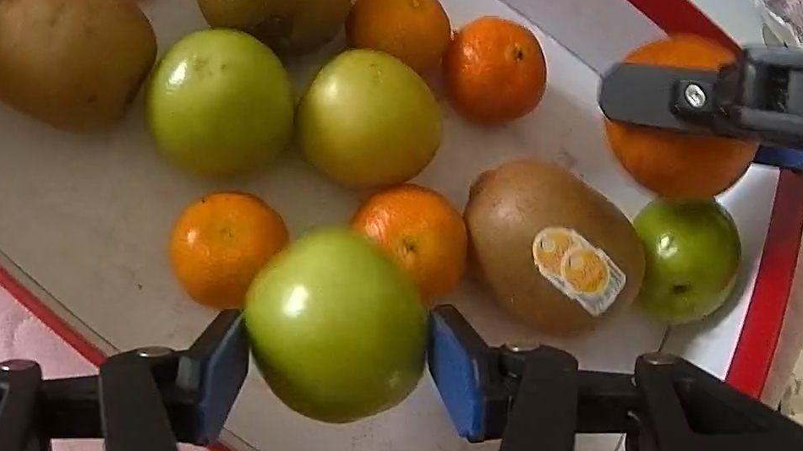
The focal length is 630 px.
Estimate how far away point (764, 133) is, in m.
0.12
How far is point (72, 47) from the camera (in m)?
0.17
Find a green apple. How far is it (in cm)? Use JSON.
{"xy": [338, 324], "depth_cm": 11.9}
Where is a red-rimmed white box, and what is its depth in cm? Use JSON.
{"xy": [66, 218], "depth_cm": 20.1}
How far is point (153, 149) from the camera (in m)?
0.21
